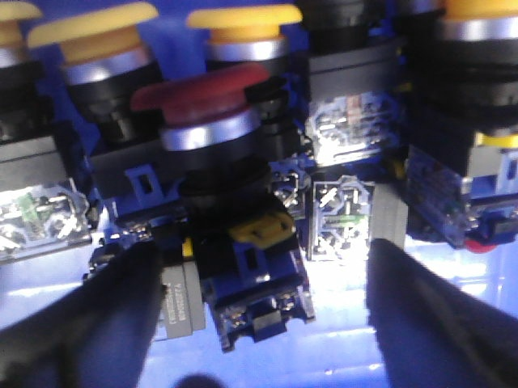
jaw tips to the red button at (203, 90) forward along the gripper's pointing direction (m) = 0.007
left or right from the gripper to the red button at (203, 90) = left
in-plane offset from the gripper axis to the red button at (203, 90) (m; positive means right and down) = [-0.014, -0.057]
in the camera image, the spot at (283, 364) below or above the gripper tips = below
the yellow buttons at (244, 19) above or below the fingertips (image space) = above
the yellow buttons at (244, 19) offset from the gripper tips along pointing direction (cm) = 3.1
